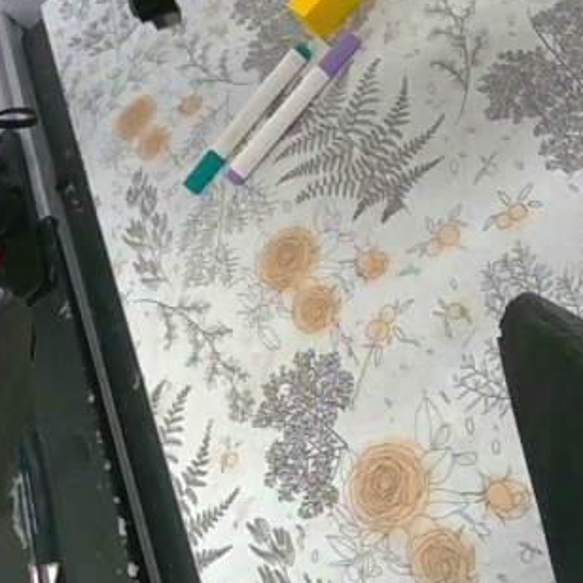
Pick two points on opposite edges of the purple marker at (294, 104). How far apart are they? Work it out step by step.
Actual size ≈ 12.3 cm
Edge pixels: (229, 180), (354, 36)
Apparent size = √((354 - 229)² + (180 - 36)²) = 191 px
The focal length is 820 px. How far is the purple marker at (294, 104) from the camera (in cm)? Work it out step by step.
Depth = focal length · actual size / apparent size = 820 · 12.3 / 191 = 52.8 cm
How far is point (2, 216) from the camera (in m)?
0.62
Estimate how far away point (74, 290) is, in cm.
56.9
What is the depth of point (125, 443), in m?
0.48
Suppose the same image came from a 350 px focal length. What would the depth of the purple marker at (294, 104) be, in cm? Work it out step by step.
Depth = focal length · actual size / apparent size = 350 · 12.3 / 191 = 22.5 cm
